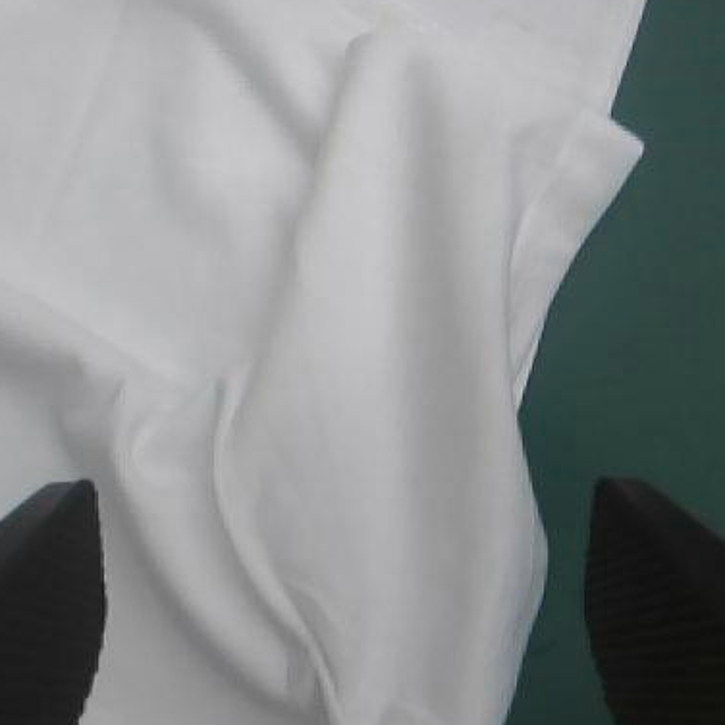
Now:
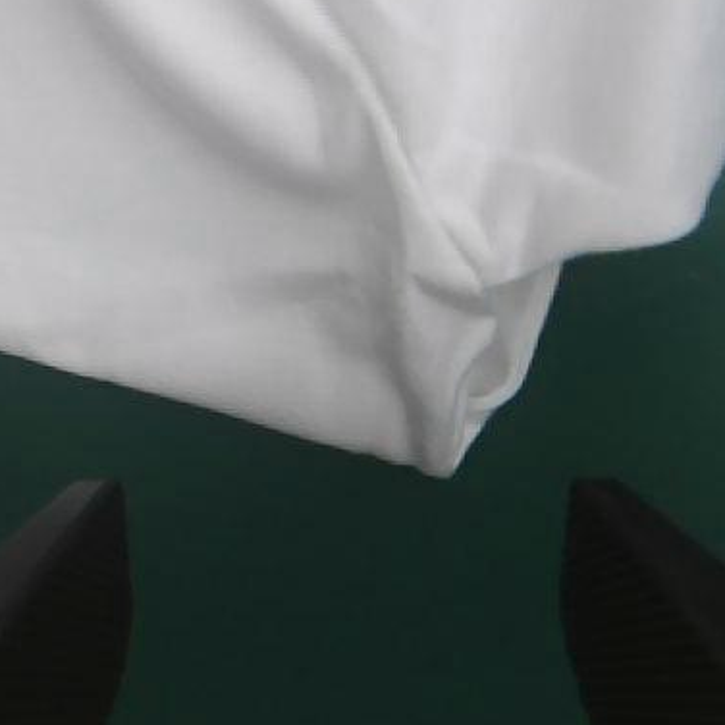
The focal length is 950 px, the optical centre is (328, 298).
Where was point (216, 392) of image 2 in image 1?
out of view
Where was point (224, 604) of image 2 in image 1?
out of view
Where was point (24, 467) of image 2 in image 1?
out of view
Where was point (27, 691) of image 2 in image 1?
on the gripper
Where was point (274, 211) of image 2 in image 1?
[255, 713]
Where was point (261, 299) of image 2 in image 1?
out of view
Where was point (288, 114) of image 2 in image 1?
[272, 657]
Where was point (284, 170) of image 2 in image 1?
[265, 689]
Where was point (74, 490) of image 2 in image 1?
on the gripper
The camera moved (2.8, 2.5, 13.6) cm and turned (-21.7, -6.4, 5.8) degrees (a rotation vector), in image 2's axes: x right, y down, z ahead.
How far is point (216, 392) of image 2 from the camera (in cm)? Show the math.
In image 1: out of view, so can't triangulate
Depth by eye ≈ 18.5 cm
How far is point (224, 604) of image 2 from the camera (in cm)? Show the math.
In image 1: out of view, so can't triangulate
Depth by eye ≈ 20.2 cm
